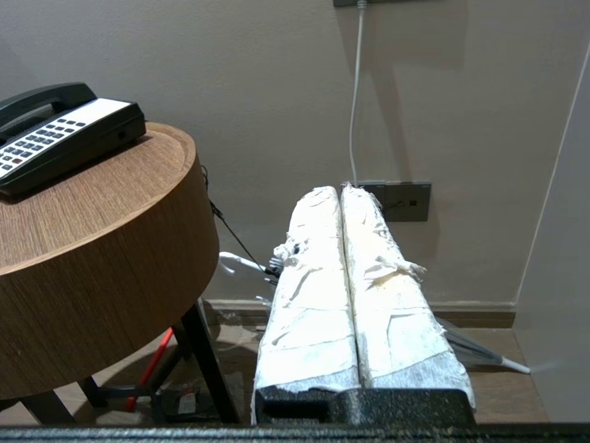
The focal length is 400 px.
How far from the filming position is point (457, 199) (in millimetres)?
773

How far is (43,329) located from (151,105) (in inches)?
18.50

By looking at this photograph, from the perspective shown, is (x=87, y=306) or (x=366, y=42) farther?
(x=366, y=42)

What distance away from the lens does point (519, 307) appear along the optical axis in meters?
0.888

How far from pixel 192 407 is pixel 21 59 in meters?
0.736

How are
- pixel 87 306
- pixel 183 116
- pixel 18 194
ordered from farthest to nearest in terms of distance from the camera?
pixel 183 116
pixel 18 194
pixel 87 306

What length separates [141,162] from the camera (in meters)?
0.529

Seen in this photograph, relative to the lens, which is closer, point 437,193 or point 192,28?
point 192,28

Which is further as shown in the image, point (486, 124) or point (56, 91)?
point (486, 124)

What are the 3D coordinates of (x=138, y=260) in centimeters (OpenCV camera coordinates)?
(-16.2, 4.1, 41.4)

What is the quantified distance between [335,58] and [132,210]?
0.411 metres

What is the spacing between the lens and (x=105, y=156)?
1.823ft

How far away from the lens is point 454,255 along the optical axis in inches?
33.57

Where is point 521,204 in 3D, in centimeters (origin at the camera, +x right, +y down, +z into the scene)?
(44.2, -3.4, 76.3)

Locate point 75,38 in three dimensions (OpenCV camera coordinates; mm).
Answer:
(-370, -308, 673)

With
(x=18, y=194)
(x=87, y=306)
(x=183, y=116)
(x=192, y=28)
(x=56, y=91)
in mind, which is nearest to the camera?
(x=87, y=306)

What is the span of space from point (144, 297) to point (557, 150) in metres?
0.714

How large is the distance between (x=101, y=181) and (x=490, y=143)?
2.064 feet

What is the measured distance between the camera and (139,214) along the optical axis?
0.404 m

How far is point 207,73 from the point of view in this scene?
26.85 inches

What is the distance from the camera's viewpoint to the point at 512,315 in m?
0.918

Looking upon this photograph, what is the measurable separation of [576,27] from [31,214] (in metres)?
0.783

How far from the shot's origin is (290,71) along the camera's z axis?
2.180ft
